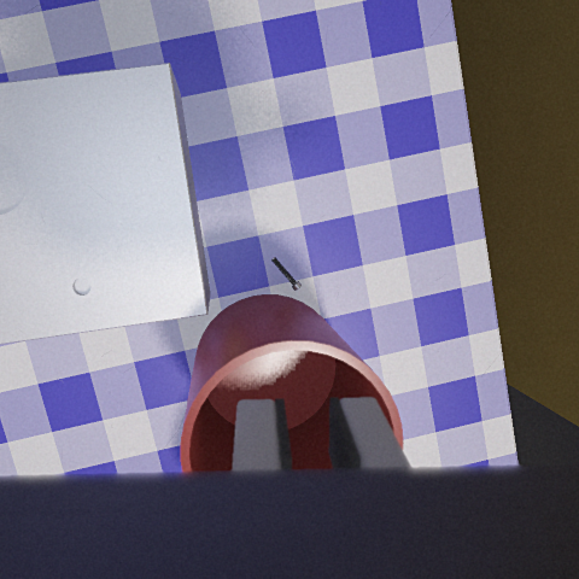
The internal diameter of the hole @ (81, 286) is 0.7 cm.
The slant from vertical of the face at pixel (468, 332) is 90 degrees.
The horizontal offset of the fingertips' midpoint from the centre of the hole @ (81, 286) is 7.3 cm.
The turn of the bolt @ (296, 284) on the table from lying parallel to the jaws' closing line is 50 degrees.
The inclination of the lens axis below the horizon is 79 degrees.
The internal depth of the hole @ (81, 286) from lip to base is 0.3 cm.
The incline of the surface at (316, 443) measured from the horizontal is 90 degrees.
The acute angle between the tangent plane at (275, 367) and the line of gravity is 90 degrees.
